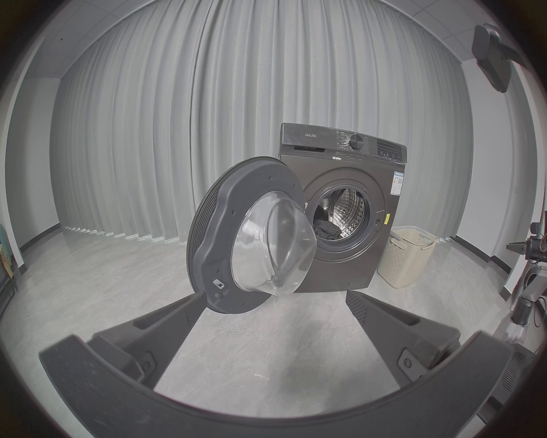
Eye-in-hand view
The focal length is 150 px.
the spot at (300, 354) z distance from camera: 18.2 inches
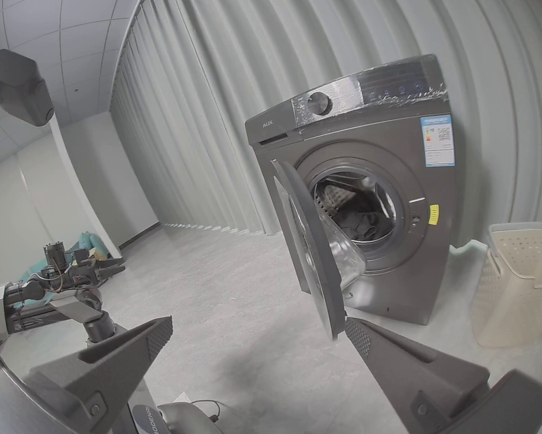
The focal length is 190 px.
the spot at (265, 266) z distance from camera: 48.5 inches
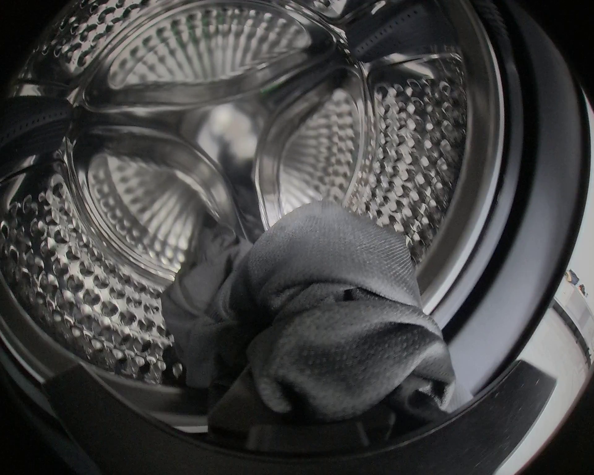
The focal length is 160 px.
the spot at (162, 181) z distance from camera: 6.1 inches
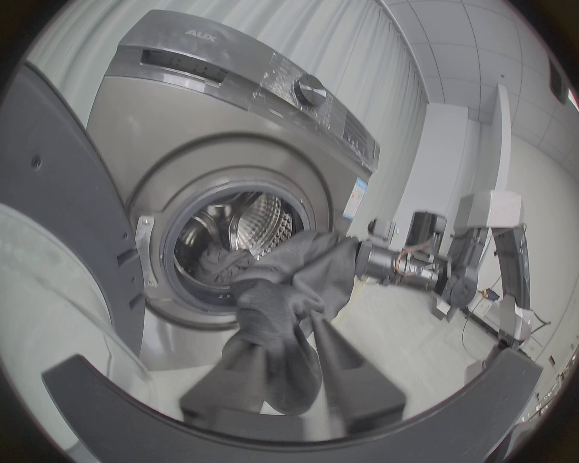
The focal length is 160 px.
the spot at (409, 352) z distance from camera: 26.0 inches
